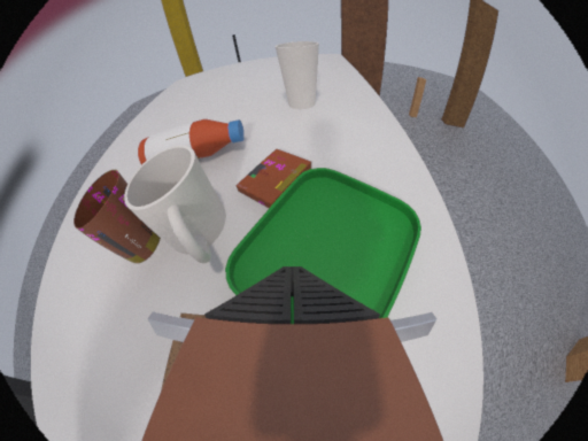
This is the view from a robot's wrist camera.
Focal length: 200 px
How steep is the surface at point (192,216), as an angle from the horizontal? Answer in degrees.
90
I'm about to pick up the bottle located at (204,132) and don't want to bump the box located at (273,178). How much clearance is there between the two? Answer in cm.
4.6
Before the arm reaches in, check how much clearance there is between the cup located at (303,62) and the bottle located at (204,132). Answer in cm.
10.8
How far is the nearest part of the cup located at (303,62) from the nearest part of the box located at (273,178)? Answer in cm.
12.8
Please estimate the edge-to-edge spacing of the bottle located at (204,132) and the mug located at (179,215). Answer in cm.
5.9
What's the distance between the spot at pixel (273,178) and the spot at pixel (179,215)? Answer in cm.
10.9
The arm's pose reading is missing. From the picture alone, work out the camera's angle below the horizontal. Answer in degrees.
57
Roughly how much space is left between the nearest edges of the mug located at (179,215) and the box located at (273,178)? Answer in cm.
2.2
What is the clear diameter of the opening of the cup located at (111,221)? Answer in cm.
6.8
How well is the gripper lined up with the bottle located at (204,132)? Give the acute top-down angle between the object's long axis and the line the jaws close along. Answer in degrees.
3
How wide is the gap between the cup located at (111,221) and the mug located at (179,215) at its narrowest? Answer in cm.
0.6
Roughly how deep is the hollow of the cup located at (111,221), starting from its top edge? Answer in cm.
7.8
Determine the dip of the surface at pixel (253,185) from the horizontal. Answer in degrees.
1
